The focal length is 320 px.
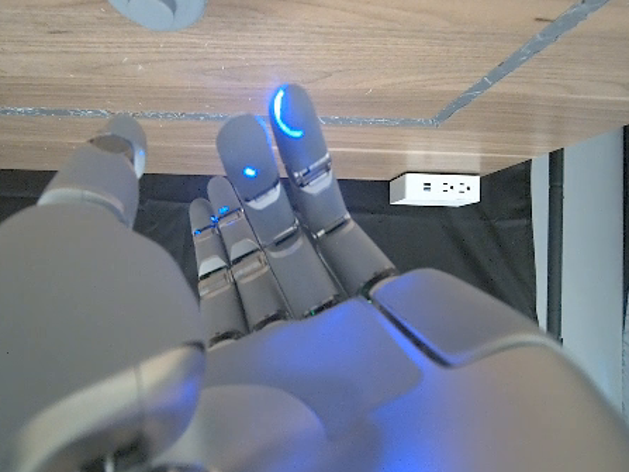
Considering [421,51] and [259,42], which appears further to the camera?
[421,51]

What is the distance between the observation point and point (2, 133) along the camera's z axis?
360mm

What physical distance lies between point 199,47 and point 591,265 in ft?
6.184

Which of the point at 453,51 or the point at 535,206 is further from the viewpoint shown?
the point at 535,206

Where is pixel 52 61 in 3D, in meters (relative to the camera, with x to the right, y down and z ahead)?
(-0.221, -0.136, 0.239)

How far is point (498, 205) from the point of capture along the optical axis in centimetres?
68.6

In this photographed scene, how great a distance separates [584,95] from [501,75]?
4.24 inches

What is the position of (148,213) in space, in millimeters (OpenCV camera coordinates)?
(-331, -41, 581)

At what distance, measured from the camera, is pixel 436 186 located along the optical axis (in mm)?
626

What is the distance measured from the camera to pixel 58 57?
23.5cm

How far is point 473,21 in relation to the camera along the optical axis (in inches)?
9.57

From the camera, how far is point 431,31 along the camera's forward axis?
0.247 metres

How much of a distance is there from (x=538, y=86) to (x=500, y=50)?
0.087m

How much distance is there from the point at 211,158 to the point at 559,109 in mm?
435

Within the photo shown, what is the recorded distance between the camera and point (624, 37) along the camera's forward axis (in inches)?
10.81

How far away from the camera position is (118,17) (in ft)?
0.669

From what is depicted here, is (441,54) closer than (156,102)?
Yes

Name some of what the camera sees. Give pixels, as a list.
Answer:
- grey ring (155,3)
